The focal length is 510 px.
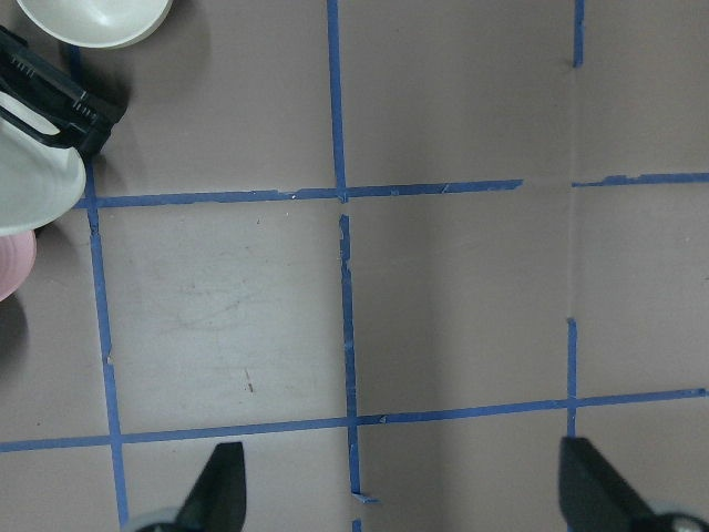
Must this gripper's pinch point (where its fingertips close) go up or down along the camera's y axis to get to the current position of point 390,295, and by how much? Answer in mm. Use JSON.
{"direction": "up", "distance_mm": 29}

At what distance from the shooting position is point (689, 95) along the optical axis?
20.79 inches

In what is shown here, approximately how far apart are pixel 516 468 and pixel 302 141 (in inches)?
16.53

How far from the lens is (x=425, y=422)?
0.55 m

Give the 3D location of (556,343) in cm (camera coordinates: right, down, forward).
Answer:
(21.4, 8.1, 55.2)

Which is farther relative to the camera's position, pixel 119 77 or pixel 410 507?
pixel 410 507

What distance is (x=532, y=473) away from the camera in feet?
1.87

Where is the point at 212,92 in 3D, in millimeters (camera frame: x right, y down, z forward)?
(-138, -167, 488)

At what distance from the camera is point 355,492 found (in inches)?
21.83

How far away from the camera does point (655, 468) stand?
23.01 inches

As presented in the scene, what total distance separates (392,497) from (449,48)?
0.47 m

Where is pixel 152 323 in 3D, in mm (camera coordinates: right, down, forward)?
(-204, 55, 511)

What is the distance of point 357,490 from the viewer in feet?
1.82

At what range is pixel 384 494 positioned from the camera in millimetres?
558

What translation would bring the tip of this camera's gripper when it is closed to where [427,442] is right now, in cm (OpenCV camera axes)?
(6.3, 13.1, 39.4)

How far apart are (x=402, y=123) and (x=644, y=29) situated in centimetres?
26.3

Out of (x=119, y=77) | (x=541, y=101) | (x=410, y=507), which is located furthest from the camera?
(x=410, y=507)

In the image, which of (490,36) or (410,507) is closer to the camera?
(490,36)

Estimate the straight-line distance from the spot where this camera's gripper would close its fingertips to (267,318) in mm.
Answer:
376

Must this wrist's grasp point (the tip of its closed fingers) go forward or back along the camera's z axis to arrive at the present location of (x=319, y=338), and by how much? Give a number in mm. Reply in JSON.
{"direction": "forward", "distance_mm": 369}

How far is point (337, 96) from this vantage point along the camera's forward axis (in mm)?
499

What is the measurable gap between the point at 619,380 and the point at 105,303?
0.55 m

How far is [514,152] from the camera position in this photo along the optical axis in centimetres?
52.0

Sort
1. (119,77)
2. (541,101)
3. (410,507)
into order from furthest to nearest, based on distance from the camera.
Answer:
(410,507) → (541,101) → (119,77)

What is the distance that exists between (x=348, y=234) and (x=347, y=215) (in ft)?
0.06

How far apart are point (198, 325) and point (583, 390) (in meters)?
0.42

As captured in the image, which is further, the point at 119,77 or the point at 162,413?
the point at 162,413
